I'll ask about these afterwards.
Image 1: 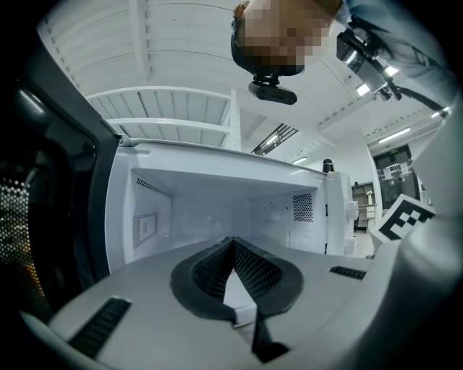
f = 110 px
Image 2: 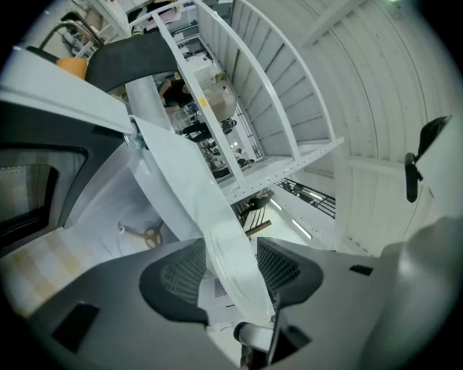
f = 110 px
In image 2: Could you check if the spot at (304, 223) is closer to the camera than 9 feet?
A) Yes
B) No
B)

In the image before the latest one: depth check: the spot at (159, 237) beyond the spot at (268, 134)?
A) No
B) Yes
A)

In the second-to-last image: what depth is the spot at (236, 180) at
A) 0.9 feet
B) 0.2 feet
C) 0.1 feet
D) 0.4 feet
D)

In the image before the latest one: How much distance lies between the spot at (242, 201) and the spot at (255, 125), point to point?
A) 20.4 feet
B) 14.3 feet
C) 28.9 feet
B)

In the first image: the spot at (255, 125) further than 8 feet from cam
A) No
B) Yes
B)

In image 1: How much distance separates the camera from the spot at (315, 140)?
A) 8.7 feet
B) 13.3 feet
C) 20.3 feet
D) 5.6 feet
A)

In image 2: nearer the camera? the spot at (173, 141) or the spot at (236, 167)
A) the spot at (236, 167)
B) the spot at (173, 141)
B)

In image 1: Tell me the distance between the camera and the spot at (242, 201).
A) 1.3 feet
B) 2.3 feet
A)

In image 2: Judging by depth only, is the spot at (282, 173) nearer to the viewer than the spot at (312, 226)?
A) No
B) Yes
B)

